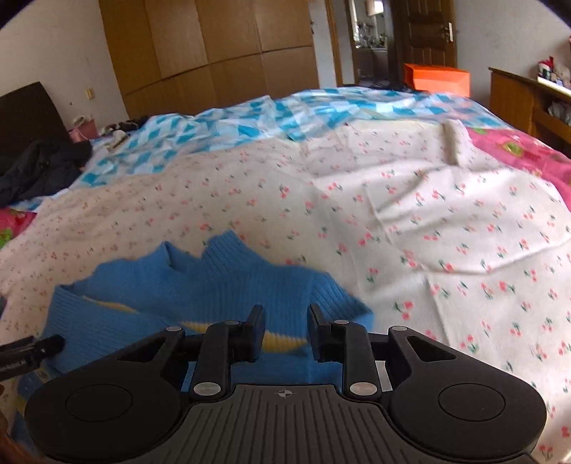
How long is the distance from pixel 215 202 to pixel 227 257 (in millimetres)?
156

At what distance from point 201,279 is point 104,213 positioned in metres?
0.350

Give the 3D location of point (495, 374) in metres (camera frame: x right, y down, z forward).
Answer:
(0.058, 0.035, 0.050)

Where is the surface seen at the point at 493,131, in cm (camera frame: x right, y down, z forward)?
(51.4, -28.7, 46.5)

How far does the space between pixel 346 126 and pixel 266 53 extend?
1.779m

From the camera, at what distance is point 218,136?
23.25 inches

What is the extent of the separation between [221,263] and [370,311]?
13.5 cm

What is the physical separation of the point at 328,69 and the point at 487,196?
2.430 m

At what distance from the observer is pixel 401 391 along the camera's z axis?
0.053 meters

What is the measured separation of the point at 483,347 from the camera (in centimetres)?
13.5

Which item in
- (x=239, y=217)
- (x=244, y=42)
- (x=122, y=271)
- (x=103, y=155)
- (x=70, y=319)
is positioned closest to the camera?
(x=70, y=319)

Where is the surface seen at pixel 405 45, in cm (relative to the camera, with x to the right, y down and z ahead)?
(129.2, -217.2, 204.0)

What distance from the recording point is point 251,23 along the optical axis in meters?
1.505

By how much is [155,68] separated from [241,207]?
218.5 centimetres

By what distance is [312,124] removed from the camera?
0.580 metres

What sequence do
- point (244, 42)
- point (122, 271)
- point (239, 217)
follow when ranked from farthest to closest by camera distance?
point (244, 42)
point (239, 217)
point (122, 271)

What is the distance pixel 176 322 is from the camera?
0.663ft

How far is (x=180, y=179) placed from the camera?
40.9 centimetres

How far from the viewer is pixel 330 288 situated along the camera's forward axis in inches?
8.50

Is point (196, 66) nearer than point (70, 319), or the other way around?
point (70, 319)

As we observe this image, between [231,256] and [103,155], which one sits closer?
[231,256]

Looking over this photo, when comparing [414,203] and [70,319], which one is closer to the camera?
[70,319]

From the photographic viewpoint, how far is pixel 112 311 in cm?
20.9
